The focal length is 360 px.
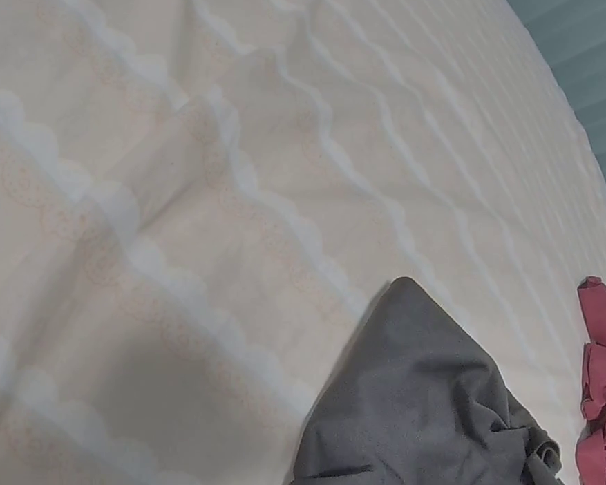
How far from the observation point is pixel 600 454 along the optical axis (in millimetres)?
367

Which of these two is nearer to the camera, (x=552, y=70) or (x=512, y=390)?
(x=512, y=390)

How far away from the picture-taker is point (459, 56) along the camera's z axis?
474 millimetres

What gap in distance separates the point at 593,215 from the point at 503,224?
0.627 meters

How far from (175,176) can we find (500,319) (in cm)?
32.3

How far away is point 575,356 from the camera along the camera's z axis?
1.493 ft

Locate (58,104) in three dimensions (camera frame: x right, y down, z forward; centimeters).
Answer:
(-11.9, -7.5, 16.2)

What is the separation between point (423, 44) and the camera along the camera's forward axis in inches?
16.33

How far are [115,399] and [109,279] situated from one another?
0.172 feet

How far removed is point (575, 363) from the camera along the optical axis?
1.475 feet

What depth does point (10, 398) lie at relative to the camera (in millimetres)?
110

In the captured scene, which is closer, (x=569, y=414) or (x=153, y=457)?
(x=153, y=457)

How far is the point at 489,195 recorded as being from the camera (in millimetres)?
388

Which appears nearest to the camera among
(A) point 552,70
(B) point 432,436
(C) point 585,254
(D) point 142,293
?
(D) point 142,293

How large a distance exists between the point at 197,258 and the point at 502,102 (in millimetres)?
552

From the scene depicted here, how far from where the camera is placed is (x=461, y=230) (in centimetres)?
32.8

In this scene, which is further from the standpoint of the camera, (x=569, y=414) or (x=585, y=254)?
(x=585, y=254)

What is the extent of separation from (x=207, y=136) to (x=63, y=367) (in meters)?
0.130

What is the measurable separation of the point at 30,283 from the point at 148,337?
0.056m

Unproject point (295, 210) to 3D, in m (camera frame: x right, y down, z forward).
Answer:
(-0.005, -0.019, 0.221)

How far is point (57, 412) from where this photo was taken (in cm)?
11.8

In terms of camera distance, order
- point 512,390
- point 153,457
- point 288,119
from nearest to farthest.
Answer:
point 153,457 < point 288,119 < point 512,390

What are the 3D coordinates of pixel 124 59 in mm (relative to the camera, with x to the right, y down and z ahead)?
(-97, -107, 189)
